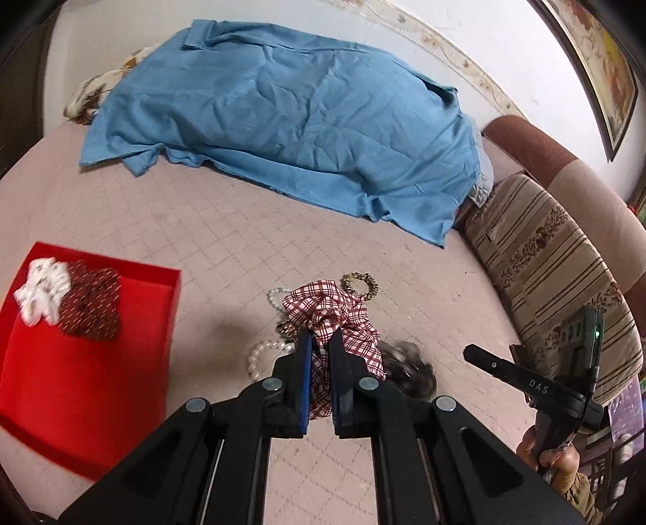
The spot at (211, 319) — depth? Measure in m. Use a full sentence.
Along the camera's viewing axis, the spot at (211, 319) is 0.263 m out.
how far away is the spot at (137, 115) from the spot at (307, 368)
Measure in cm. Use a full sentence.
Taking depth into account, the spot at (307, 368) and the spot at (137, 115) are 57.9 cm apart.
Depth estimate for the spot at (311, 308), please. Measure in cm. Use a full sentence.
The distance from the camera to the spot at (311, 308) is 13.2 cm.
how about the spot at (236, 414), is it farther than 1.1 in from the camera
Yes
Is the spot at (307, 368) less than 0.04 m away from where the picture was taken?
No
